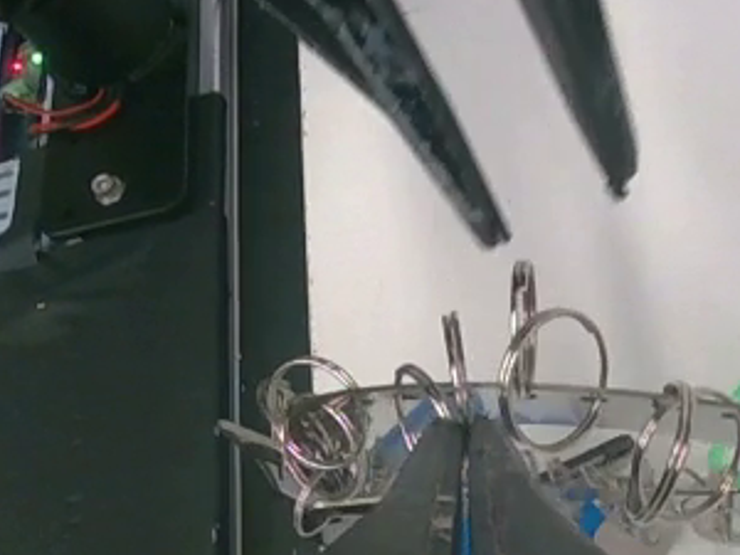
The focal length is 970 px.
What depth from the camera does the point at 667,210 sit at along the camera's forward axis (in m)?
0.355

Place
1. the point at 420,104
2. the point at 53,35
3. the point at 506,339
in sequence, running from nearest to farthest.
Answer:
the point at 420,104, the point at 506,339, the point at 53,35

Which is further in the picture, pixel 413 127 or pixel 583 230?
pixel 583 230

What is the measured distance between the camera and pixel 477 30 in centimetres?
42.5

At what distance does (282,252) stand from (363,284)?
44mm

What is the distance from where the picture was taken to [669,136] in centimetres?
37.0

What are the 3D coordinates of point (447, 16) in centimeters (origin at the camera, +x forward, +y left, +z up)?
(43.4, -3.6, 11.6)

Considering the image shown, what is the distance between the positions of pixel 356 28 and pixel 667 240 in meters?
0.247

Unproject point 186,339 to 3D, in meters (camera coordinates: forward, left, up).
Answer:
(0.391, 0.072, -0.025)

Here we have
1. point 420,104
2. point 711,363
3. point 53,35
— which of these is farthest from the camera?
point 53,35

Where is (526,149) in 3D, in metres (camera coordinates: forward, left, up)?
(0.387, -0.064, 0.051)

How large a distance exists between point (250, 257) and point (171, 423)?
3.05 inches

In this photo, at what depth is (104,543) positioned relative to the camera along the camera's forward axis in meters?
0.359

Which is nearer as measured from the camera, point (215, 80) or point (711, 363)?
point (711, 363)

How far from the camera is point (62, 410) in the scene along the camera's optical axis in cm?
39.3

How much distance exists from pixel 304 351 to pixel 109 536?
0.098 metres

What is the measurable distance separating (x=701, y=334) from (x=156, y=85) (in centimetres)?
26.8

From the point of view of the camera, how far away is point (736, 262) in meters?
0.336

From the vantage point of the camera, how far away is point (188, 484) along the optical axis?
14.22 inches

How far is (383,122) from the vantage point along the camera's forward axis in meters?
0.418

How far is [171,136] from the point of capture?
43.6cm

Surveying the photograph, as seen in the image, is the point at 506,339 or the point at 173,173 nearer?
the point at 506,339

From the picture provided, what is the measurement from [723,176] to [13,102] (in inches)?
12.95
